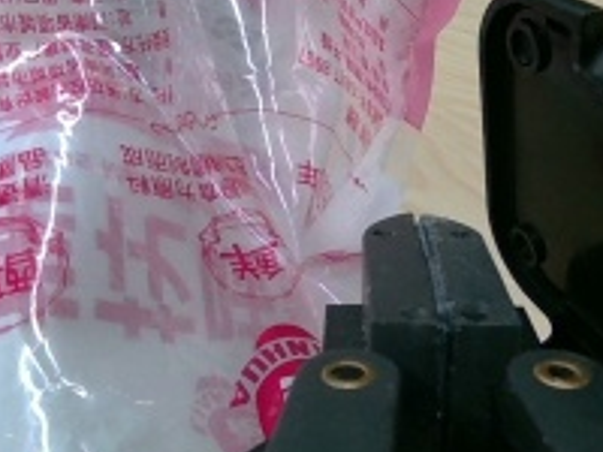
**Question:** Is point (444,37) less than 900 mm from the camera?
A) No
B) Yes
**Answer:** B

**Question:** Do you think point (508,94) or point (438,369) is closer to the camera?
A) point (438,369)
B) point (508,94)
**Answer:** A

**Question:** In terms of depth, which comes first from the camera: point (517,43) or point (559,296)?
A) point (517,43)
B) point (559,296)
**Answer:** A

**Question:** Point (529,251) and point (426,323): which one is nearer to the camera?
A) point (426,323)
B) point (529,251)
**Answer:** A

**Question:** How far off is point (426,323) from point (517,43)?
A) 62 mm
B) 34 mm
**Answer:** A

